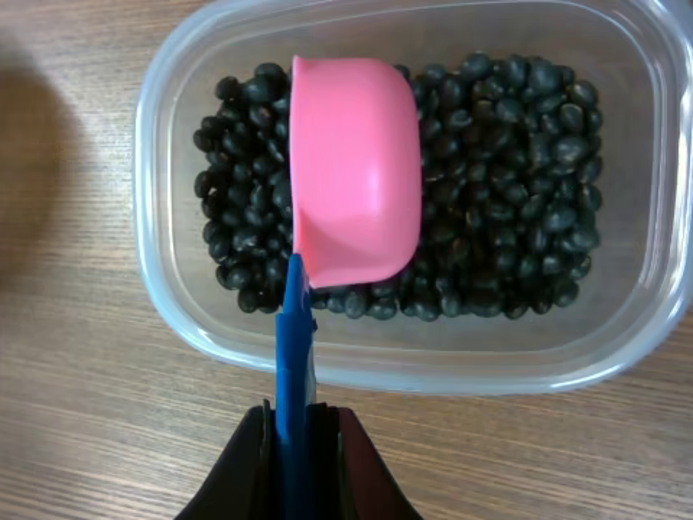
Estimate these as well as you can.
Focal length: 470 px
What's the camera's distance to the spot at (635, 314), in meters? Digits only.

0.127

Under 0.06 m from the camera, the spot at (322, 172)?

no

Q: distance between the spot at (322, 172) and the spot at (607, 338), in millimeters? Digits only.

87

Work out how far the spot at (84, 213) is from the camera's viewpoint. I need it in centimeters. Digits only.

23.9

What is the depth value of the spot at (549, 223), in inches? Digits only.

6.4

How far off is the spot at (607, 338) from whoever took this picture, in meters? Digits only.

0.129

